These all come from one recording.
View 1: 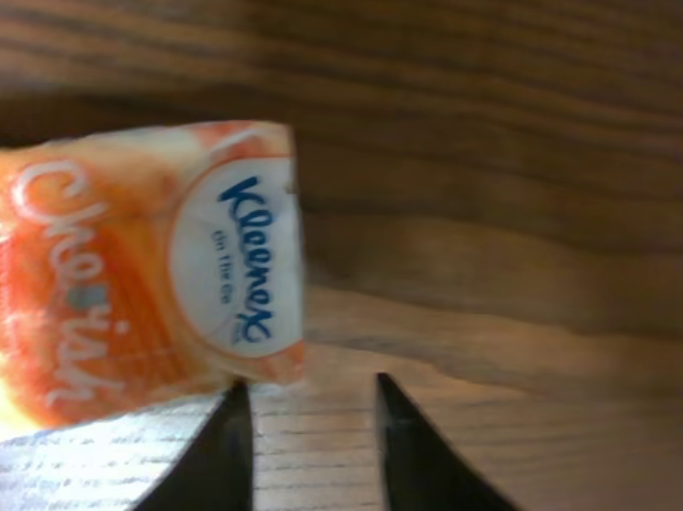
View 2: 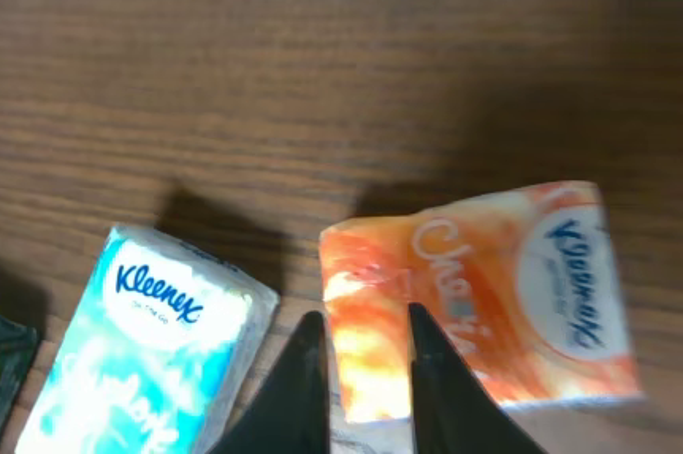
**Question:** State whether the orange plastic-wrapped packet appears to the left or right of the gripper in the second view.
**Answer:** Right

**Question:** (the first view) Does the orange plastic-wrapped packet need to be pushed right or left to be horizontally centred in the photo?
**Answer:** Right

